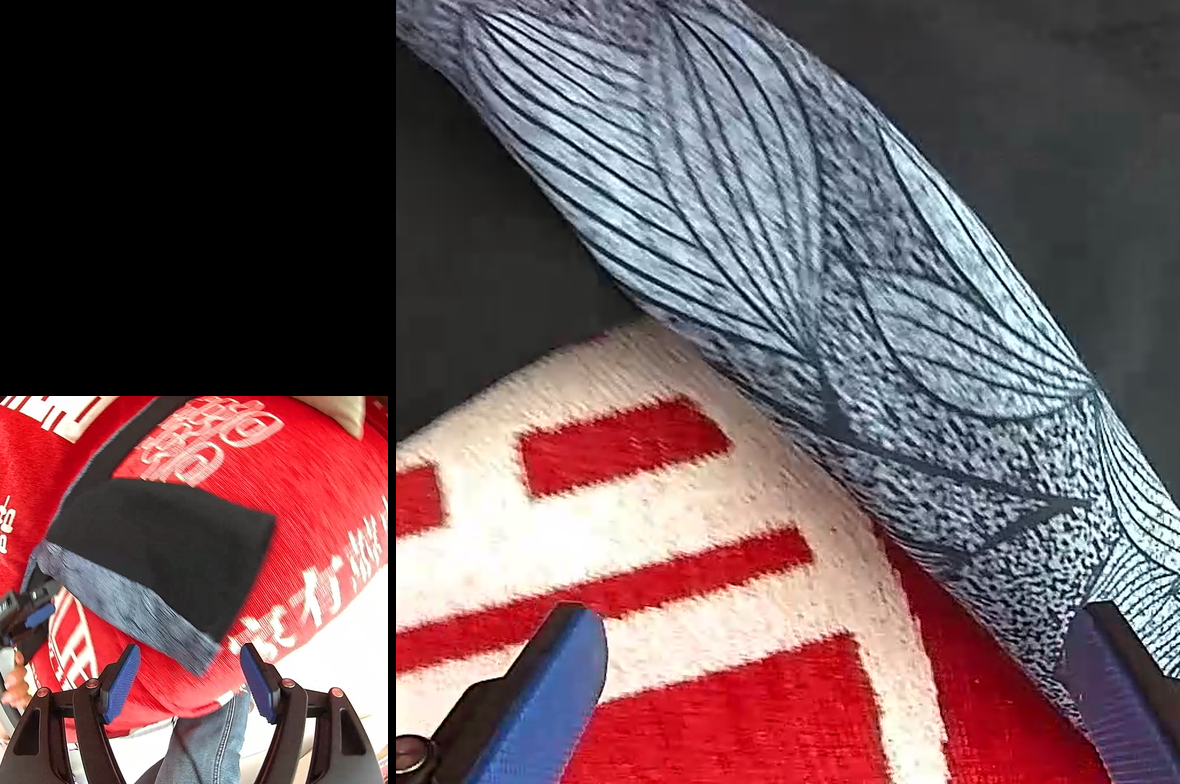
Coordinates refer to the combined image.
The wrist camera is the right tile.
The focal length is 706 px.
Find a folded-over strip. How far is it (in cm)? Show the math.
Position in the image: (829, 279)
Endpoints: (716, 369), (918, 152)
Span in pixels = sqrt((918 - 716)**2 + (369 - 152)**2) = 296 px
Physical span ~ 6.6 cm
Depth = focal length * physical span / span in pixels = 706 * 6.6 / 296 = 15.7 cm
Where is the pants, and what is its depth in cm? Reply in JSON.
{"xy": [944, 120], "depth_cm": 16.1}
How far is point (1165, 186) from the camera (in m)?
0.178
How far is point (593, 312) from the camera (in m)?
0.139
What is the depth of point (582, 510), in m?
0.145
